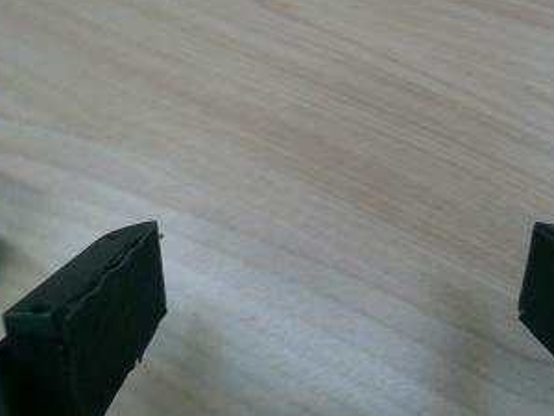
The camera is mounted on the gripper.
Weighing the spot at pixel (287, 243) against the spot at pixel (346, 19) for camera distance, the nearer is the spot at pixel (287, 243).
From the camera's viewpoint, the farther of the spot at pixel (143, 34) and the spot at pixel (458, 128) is the spot at pixel (143, 34).
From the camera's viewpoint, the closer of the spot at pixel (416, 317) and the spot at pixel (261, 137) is the spot at pixel (416, 317).
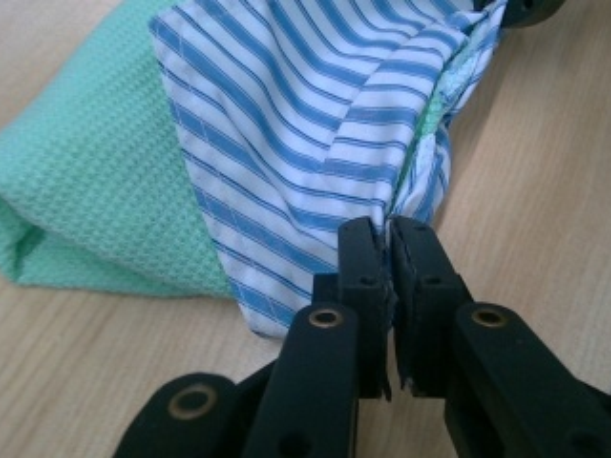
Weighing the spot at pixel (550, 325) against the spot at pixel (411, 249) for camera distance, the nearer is the spot at pixel (411, 249).
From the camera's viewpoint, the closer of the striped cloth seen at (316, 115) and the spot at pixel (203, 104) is the spot at pixel (203, 104).
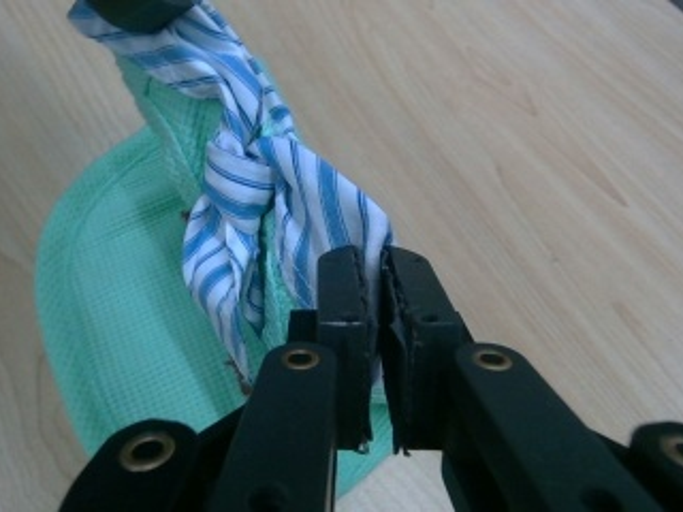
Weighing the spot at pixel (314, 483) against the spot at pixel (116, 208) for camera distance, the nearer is the spot at pixel (314, 483).
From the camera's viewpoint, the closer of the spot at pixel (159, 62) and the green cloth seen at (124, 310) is the spot at pixel (159, 62).
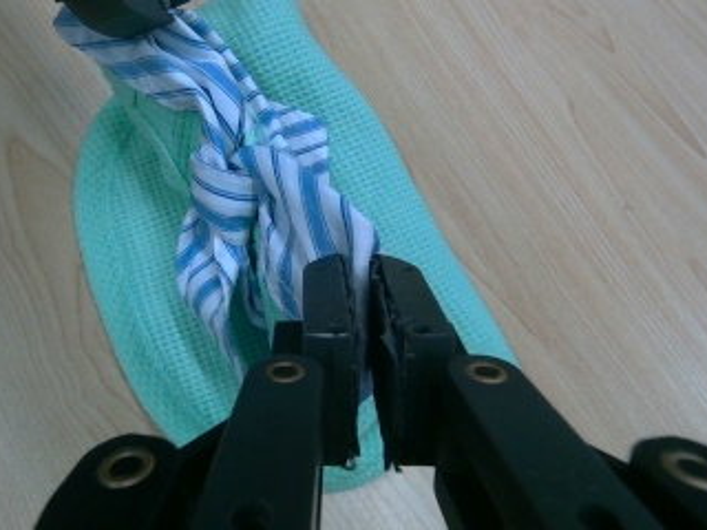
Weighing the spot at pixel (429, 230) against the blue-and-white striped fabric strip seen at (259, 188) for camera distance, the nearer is the blue-and-white striped fabric strip seen at (259, 188).
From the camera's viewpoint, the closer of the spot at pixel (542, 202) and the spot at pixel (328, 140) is the spot at pixel (328, 140).
